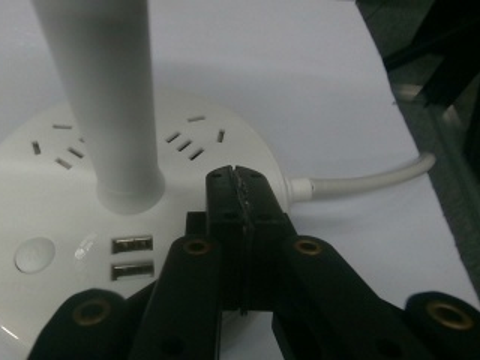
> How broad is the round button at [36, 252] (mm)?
12 mm
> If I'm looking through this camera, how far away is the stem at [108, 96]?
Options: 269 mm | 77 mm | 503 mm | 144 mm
77 mm
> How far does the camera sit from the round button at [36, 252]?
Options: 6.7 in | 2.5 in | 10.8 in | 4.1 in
4.1 in
